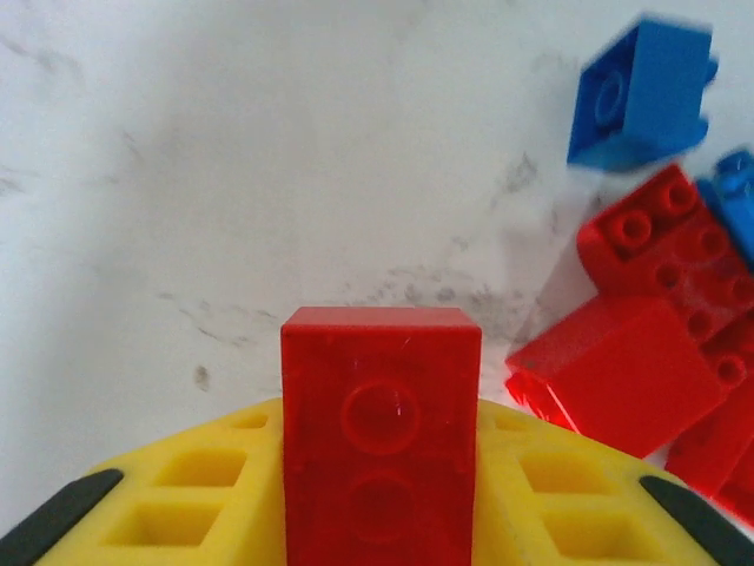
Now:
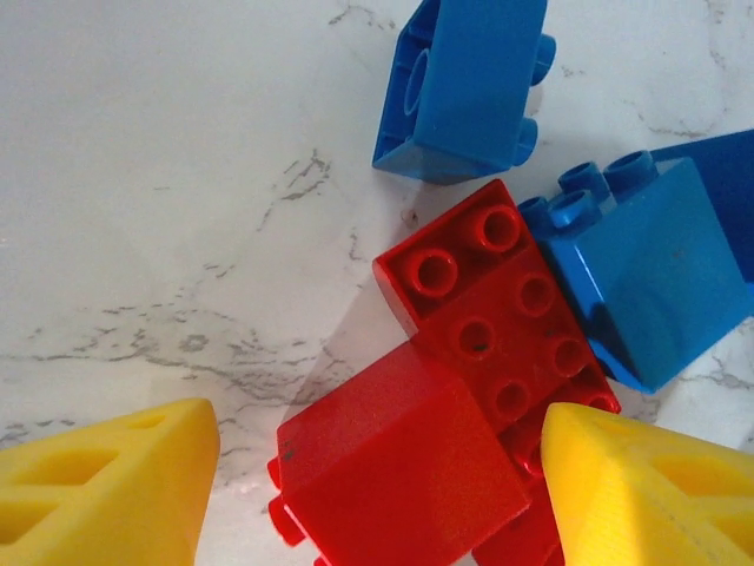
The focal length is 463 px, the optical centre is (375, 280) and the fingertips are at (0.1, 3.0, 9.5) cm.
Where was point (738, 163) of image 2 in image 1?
out of view
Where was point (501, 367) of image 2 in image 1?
[690, 298]
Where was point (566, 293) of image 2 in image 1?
[736, 242]
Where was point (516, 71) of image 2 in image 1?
[694, 80]
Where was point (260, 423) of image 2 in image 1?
[492, 356]
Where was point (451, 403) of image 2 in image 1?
[660, 318]
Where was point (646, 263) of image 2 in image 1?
out of view
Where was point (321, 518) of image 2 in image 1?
[571, 395]
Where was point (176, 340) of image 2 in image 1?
[433, 292]
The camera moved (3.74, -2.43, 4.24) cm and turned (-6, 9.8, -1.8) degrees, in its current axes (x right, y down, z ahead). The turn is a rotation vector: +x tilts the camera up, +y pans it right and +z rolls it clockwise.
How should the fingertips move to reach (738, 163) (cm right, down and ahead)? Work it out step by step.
In image 1: out of view, so can't triangulate
Depth ≈ 10.1 cm
Right of the camera = (x - centre x) · depth / focal length = (738 - 375) · 10.1 / 463 = 7.9 cm
Down from the camera = (y - centre y) · depth / focal length = (163 - 280) · 10.1 / 463 = -2.6 cm
From the fingertips = (right, down, depth) - fingertips = (7.9, -2.6, 10.1) - (0.1, 3.0, 9.5) = (7.8, -5.6, 0.6) cm
Would the fingertips close on that exact spot? no
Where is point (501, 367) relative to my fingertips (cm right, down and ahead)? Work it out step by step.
In image 1: (690, 298)
Lens distortion: small
With the camera's turn undone = (690, 298) rotated by (6, -9.8, 1.8) degrees = (585, 258)
Disparity in y = 258 - 367 = -109 px
Pixels from centre = 258 - 280 = -22 px
Depth = (focal length · move down - pixels from centre · move ahead) / disparity = (463 · (-2.43) - (-22) · 4.24) / (-109) = (-1125.09 - (-93.28)) / (-109) = -1031.81 / (-109) = 9.5 cm
Right of the camera = (x - centre x) · depth / focal length = (501 - 375) · 9.5 / 463 = 2.6 cm
Down from the camera = (y - centre y) · depth / focal length = (367 - 280) · 9.5 / 463 = 1.8 cm
From the fingertips = (right, down, depth) - fingertips = (2.6, 1.8, 9.5) - (0.1, 3.0, 9.5) = (2.5, -1.2, 0.0) cm
Would the fingertips close on that exact spot? maybe
